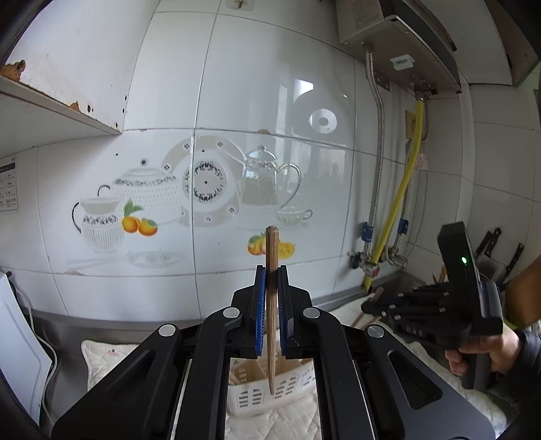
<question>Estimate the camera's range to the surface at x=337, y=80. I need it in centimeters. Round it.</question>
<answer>37 centimeters</answer>
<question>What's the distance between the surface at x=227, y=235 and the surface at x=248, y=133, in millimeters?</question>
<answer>179 millimeters</answer>
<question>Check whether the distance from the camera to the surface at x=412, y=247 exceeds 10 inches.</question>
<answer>yes</answer>
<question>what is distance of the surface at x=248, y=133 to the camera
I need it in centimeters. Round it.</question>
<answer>33 centimeters</answer>
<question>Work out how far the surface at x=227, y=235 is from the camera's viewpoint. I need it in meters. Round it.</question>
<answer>0.36 meters</answer>
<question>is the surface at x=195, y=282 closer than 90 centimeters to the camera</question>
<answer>yes</answer>
